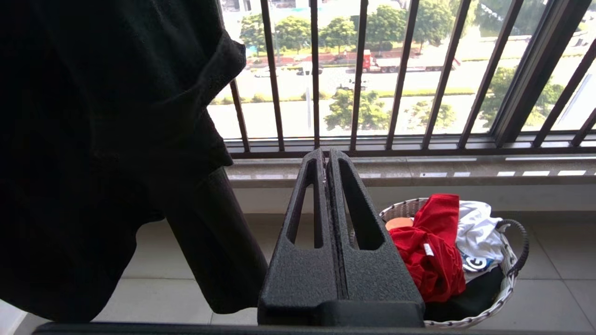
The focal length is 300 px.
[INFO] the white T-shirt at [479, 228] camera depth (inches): 30.8
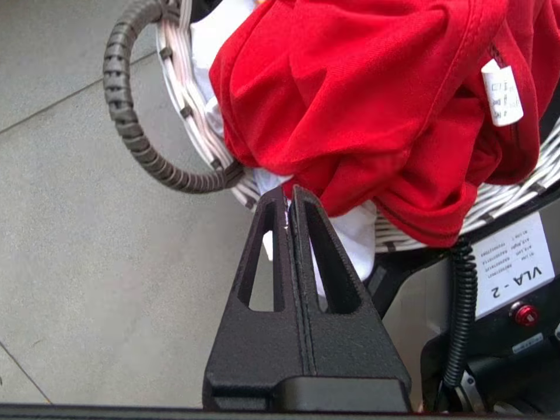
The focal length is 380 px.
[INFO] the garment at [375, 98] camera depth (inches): 6.6
